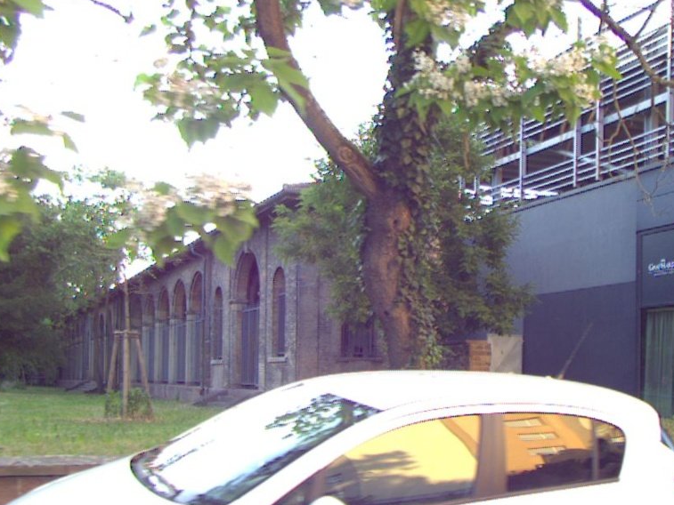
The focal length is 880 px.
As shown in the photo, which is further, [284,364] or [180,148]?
[284,364]

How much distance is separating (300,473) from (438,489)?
3.11 feet

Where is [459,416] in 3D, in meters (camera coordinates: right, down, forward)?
(0.59, 0.76, 4.14)

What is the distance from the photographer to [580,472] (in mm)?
4353

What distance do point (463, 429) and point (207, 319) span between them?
26918mm

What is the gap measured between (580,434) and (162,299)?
36.7 metres

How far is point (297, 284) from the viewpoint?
75.6ft

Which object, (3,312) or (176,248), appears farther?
(3,312)

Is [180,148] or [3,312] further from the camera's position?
[3,312]

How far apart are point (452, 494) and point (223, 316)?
24.9 meters

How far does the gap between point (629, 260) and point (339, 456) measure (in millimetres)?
16653

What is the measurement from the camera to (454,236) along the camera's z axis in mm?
18126

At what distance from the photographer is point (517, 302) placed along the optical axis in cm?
1926

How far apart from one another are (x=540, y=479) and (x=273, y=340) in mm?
20710

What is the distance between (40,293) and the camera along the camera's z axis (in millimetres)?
42416

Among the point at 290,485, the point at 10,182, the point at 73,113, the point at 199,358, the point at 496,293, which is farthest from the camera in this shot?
the point at 199,358

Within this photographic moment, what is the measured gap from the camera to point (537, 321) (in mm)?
21991

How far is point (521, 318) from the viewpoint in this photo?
22530 millimetres

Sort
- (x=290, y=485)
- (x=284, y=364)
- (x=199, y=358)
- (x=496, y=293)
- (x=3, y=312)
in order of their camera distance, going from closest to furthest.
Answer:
(x=290, y=485) < (x=496, y=293) < (x=284, y=364) < (x=199, y=358) < (x=3, y=312)

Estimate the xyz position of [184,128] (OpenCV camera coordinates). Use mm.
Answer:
(-755, -583, 4459)

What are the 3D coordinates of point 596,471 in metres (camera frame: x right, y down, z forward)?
(1.34, 1.09, 4.43)

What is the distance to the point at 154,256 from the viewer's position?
13.7 feet

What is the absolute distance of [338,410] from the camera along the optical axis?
403 centimetres
